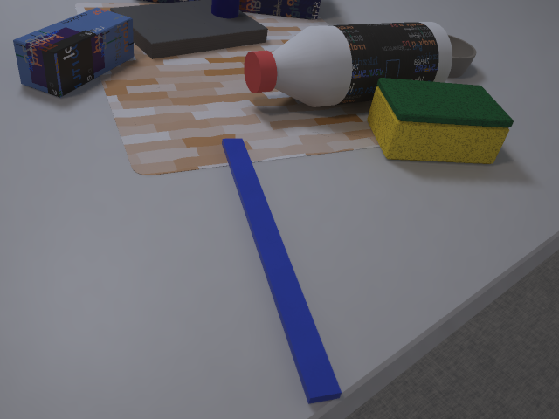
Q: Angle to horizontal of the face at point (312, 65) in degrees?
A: 64 degrees.
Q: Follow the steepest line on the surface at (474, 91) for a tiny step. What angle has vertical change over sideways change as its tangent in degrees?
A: 0 degrees.
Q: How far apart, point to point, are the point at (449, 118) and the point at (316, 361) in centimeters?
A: 20.8 cm.
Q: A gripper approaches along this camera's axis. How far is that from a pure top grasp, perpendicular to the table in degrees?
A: 51 degrees.
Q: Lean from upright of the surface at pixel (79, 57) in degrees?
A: 0 degrees.
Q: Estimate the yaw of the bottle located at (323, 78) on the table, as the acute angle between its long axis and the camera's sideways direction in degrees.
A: 27 degrees.
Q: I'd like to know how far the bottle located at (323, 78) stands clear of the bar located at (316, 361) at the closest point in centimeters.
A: 4.4 cm.
